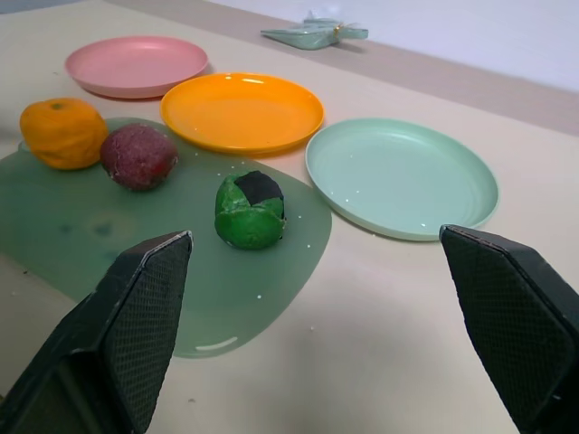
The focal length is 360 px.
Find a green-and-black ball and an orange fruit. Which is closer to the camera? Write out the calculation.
Green-and-black ball: pixel (250, 217), depth: about 25.3 cm
Orange fruit: pixel (65, 131), depth: about 30.6 cm
Compare the depths: 25.3 < 30.6
Closer: green-and-black ball
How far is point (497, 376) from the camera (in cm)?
7.6
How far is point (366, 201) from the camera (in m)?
0.33
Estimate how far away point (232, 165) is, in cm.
36.6
